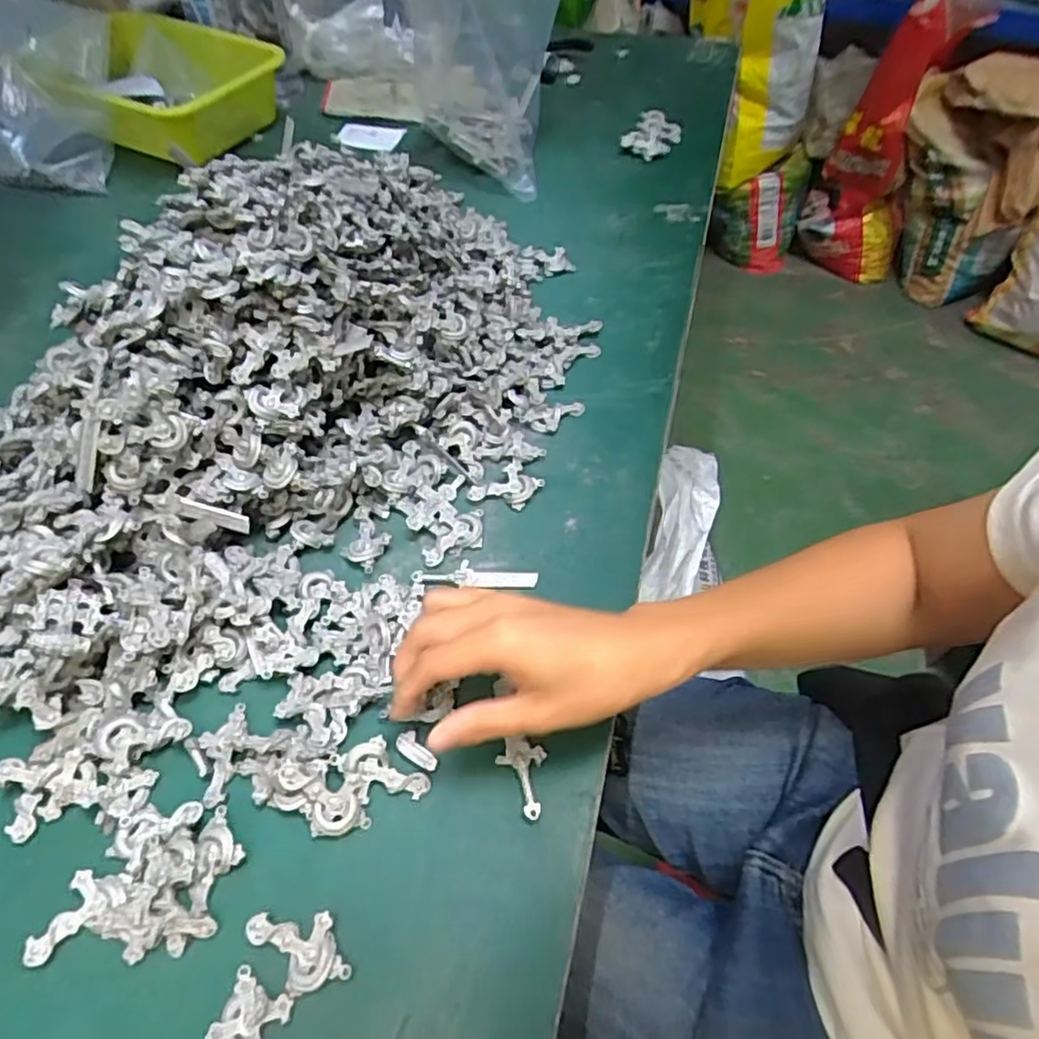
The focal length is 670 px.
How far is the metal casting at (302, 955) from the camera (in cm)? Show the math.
Endpoints: (266, 913), (297, 997)
Physical span ≈ 4.0 cm
Span in pixels = √((297 - 266)² + (997 - 913)²) = 90 px
Depth = focal length · physical span / span in pixels = 670 · 4.0 / 90 = 29.8 cm
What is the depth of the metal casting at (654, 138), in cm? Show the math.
Endpoints: (663, 111), (628, 154)
Physical span ≈ 6.4 cm
Span in pixels = √((663 - 628)² + (154 - 111)²) = 55 px
Depth = focal length · physical span / span in pixels = 670 · 6.4 / 55 = 78.0 cm
